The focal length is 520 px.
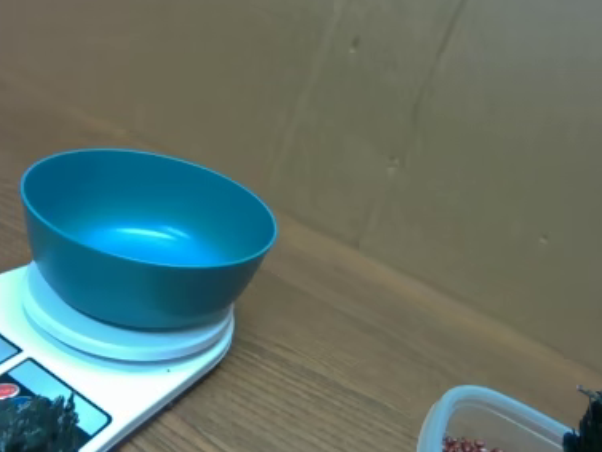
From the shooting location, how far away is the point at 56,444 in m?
0.090

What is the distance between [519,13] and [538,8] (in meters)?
0.019

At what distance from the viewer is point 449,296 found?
62.0 centimetres

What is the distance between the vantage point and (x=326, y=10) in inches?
24.26

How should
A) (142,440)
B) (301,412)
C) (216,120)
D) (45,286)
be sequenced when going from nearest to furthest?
(142,440) < (45,286) < (301,412) < (216,120)

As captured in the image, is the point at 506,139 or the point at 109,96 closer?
the point at 506,139

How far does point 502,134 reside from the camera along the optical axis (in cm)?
56.1

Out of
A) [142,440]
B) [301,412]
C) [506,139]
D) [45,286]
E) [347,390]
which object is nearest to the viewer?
[142,440]

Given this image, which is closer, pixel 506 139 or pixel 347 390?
pixel 347 390

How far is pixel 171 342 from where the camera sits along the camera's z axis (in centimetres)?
33.1

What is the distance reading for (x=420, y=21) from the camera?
574 millimetres

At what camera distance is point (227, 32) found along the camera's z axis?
2.221 ft

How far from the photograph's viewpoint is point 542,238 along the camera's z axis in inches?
22.23

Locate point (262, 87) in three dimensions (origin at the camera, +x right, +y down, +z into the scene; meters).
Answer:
(-0.048, -0.178, 0.671)

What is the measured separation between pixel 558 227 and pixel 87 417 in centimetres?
49.3

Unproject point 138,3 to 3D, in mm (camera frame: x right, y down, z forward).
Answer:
(-221, -303, 724)

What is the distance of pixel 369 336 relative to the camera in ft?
1.583

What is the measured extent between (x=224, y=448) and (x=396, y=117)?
42.2 cm

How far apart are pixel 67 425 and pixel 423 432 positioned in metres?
0.236

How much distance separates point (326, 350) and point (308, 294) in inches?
3.39

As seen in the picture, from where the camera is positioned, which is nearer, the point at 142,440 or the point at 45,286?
the point at 142,440

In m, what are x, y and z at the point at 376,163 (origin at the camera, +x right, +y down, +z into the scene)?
(0.092, -0.075, 0.629)

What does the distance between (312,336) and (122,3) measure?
0.555m
